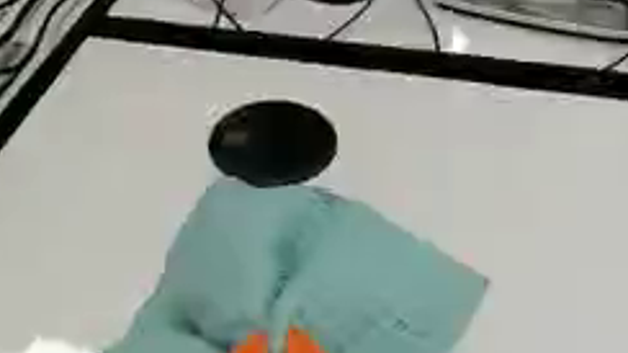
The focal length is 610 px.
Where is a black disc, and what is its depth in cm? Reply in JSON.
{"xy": [274, 145], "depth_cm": 41.4}
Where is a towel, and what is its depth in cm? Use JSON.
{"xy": [389, 287], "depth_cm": 20.9}
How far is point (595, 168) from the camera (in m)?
0.391
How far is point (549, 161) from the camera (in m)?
0.397
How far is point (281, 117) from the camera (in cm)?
43.2
